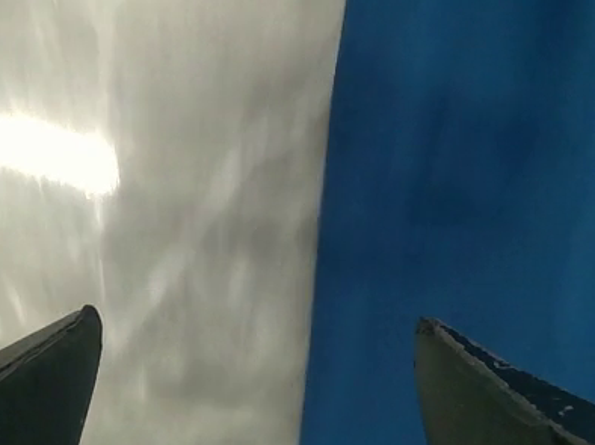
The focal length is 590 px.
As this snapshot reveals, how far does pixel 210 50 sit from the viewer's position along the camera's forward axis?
0.205 m

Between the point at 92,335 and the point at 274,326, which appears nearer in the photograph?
the point at 92,335

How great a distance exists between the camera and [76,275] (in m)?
0.225

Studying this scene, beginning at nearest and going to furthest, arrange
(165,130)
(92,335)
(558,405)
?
(558,405)
(92,335)
(165,130)

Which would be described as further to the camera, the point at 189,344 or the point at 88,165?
the point at 189,344

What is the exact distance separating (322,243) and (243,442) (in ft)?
0.337

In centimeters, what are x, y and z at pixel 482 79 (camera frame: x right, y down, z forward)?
(6.6, -5.1, 21.5)

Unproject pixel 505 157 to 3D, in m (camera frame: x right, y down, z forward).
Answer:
(0.078, -0.024, 0.226)

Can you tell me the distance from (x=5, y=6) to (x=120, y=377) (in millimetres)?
146

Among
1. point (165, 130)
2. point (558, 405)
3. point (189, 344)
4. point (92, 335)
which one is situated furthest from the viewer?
point (189, 344)

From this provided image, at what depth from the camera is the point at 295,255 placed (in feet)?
0.772

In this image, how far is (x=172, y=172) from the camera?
0.217m

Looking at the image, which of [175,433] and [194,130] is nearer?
[194,130]

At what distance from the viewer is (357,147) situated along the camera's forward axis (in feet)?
0.714

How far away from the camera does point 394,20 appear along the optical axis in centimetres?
20.5

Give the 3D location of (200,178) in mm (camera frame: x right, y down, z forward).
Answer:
(-36, -16, 220)

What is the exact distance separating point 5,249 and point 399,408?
17.9 cm

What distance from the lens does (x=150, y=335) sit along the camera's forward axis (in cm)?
23.8

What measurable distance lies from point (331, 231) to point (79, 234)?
3.77 inches

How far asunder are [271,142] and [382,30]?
5.4 cm

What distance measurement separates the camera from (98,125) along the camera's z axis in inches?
8.19

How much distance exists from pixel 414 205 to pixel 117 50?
0.120 meters

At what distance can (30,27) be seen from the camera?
0.639 feet
